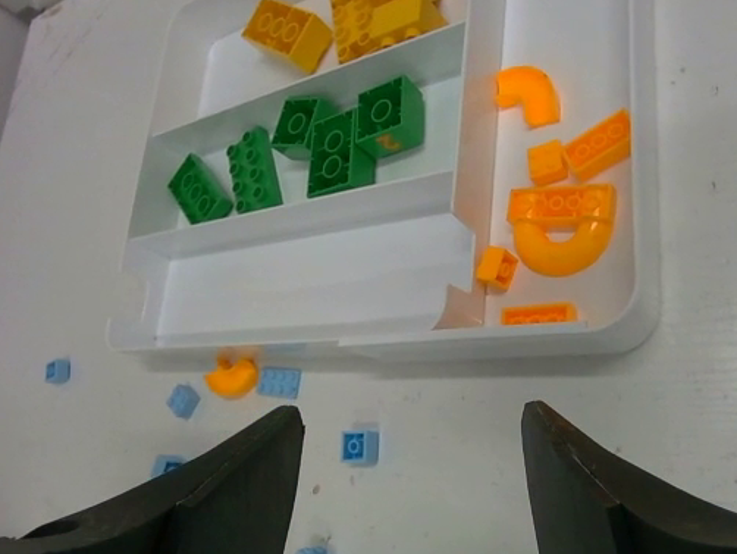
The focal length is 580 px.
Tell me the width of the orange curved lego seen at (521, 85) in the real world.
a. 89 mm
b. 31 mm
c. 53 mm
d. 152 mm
b.
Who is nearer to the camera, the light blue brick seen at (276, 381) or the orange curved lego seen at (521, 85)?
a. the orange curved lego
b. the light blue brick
a.
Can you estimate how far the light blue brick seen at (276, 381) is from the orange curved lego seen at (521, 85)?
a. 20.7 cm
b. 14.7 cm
a.
